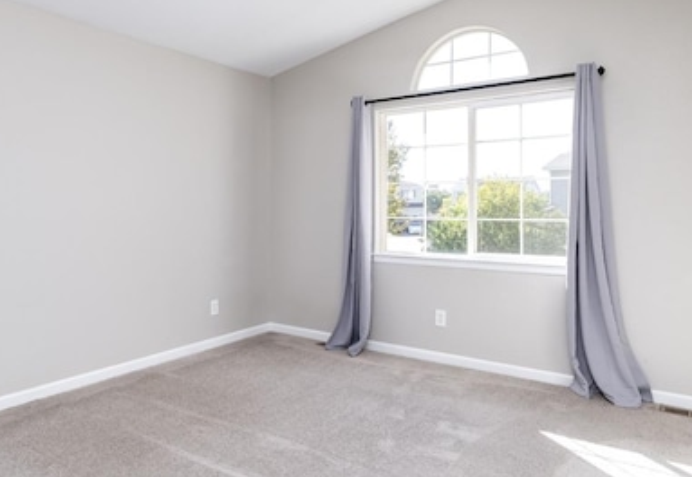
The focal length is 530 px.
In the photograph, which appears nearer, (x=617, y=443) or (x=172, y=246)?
(x=617, y=443)

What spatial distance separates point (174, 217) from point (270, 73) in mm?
1752

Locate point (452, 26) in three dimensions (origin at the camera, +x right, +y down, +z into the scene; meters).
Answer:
(0.77, -1.59, 4.10)

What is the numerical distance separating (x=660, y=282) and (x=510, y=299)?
88cm

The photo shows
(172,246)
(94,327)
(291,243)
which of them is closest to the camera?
(94,327)

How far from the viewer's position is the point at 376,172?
4.56m

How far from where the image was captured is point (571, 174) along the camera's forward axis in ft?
12.0

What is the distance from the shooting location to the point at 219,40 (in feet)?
13.0

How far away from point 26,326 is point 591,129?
12.2 feet

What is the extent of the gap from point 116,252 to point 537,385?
304 centimetres

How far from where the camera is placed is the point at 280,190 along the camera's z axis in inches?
196

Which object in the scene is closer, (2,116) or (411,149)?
(2,116)

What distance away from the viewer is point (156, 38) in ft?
12.2

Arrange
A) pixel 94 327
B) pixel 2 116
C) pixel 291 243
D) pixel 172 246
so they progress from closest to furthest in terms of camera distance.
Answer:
pixel 2 116
pixel 94 327
pixel 172 246
pixel 291 243

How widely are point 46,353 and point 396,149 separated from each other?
122 inches

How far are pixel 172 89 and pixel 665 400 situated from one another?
3.94 metres

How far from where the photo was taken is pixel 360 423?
9.77ft

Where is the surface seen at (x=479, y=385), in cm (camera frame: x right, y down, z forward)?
(87, 99, 370)

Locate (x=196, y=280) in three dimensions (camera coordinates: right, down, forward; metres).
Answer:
(-1.26, 0.35, 4.24)

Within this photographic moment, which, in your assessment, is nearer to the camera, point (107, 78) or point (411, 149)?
point (107, 78)

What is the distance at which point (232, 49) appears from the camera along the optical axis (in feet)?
13.7

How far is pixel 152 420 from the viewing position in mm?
2835

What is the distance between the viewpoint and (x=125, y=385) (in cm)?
336
